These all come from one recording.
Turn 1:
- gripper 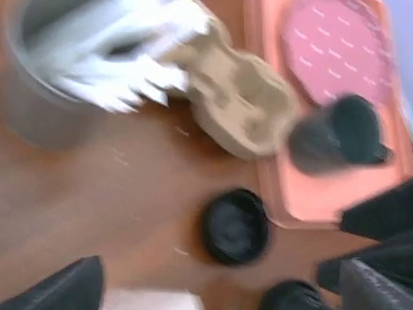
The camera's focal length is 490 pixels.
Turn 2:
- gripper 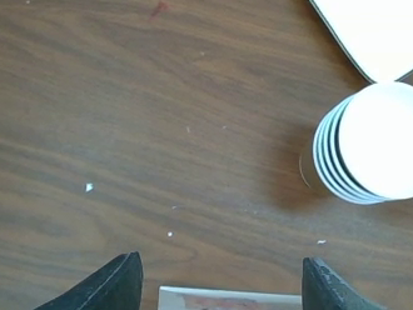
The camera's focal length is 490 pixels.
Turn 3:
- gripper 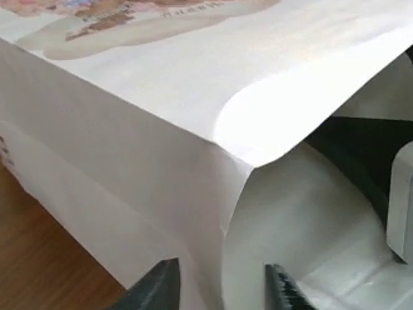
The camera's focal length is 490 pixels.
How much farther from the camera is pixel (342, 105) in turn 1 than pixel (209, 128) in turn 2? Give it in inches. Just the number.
3.3

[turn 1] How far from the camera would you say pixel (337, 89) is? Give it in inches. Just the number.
26.6

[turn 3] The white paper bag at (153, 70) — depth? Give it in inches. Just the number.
6.5

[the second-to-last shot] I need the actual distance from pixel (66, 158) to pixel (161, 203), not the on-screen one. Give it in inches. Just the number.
3.9

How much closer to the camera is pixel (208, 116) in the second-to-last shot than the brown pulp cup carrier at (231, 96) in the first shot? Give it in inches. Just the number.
3.6

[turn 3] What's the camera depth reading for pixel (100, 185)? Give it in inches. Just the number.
7.6

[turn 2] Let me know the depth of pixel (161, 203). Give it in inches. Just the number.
18.7

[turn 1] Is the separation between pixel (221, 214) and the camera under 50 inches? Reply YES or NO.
YES

